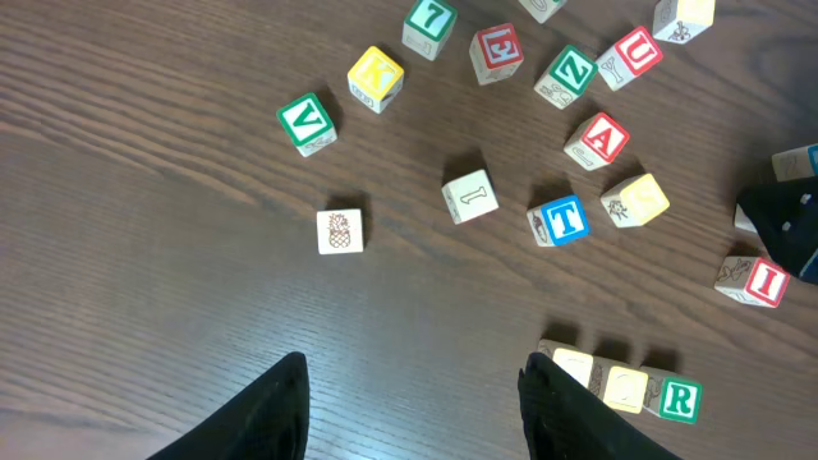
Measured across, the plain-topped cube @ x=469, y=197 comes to 3.4 centimetres.
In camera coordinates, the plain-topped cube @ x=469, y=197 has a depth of 29.7 centimetres.
